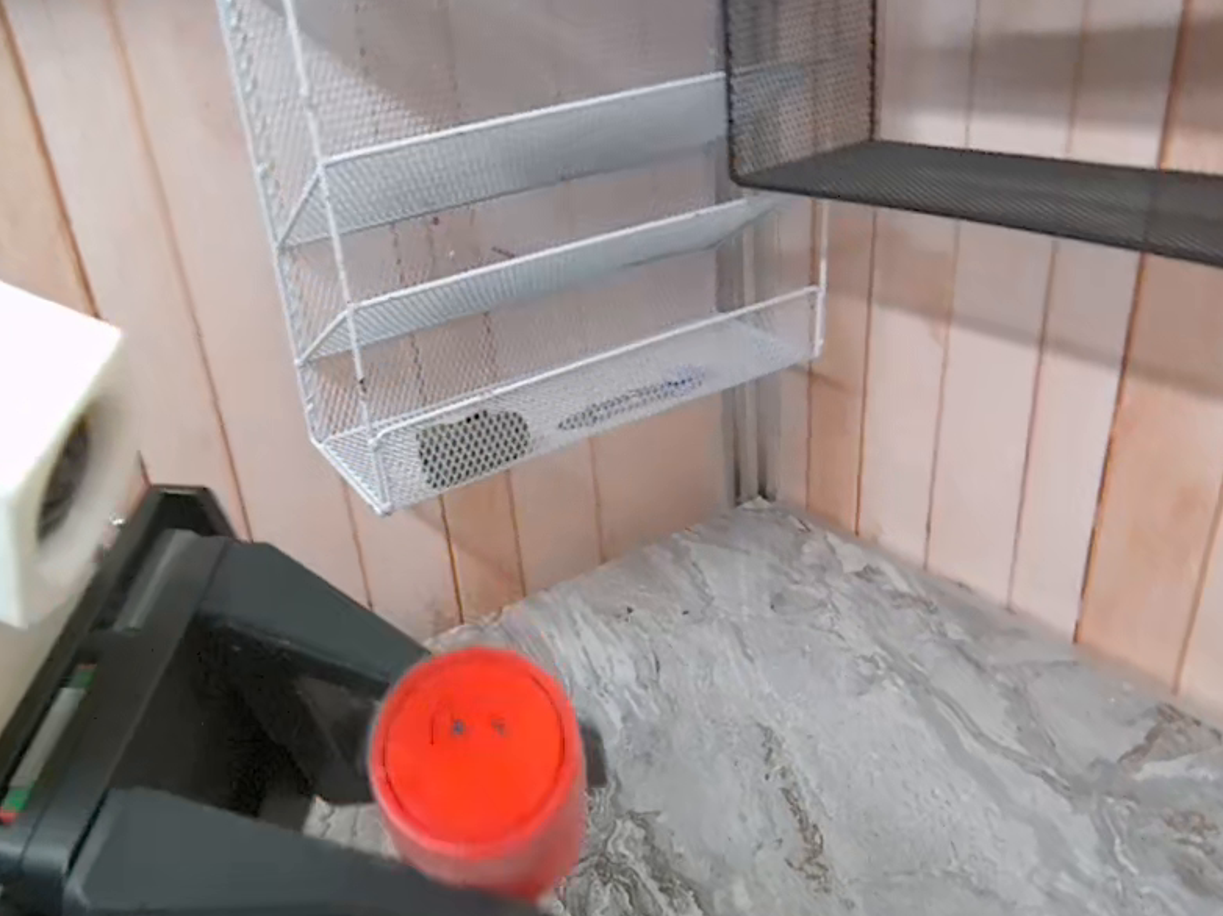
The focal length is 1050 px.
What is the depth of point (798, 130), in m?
0.608
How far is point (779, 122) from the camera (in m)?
0.600
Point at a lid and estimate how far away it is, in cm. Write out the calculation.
Pixel: (477, 760)
Opposite edges: (371, 751), (581, 751)
Size in pixels = 581 - 371 = 210 px
Actual size ≈ 3.4 cm
Depth = focal length × actual size / size in pixels = 1050 × 3.4 / 210 = 17.0 cm
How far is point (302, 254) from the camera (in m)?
0.626
